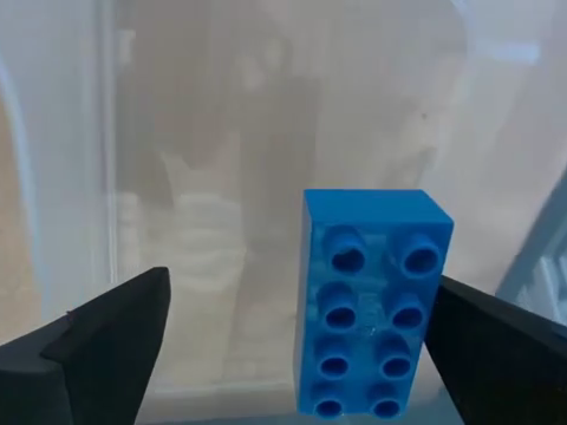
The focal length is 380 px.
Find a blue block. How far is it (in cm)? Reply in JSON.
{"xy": [376, 231], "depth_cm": 7.7}
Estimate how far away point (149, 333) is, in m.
0.09
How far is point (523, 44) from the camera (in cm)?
14.1
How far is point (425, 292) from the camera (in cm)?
8.2
